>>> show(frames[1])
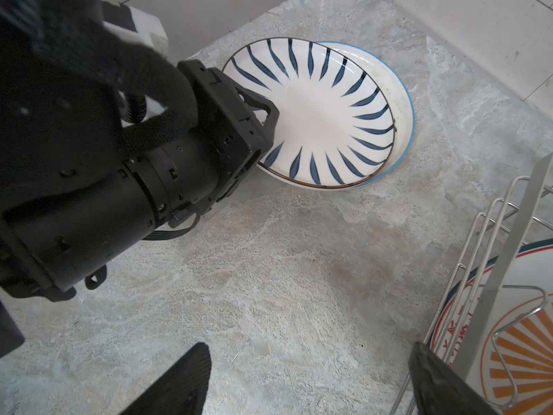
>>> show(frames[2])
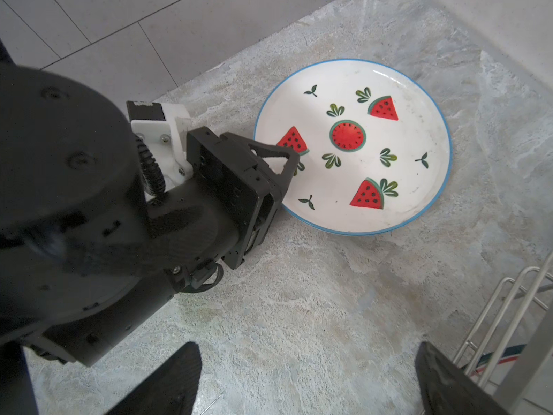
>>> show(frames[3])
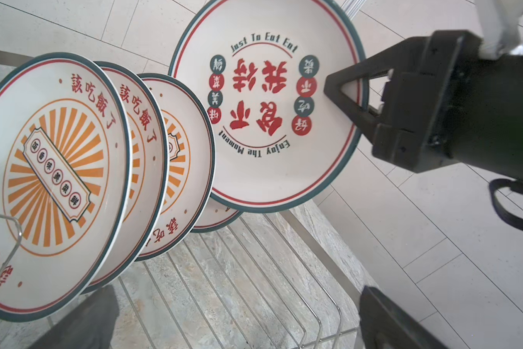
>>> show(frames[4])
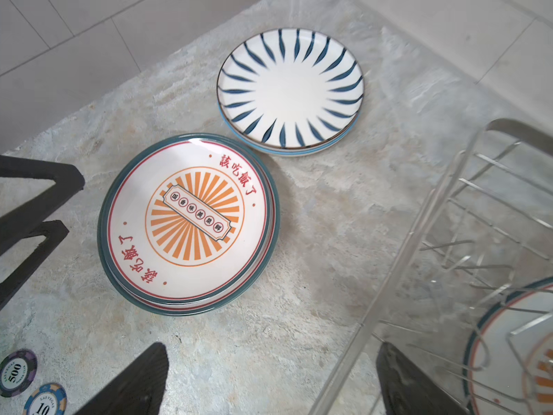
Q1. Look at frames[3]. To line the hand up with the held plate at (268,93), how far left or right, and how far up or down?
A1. right 3 cm, up 2 cm

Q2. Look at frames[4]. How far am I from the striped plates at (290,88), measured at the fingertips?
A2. 34 cm

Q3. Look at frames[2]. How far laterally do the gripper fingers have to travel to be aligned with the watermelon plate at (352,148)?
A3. right 6 cm

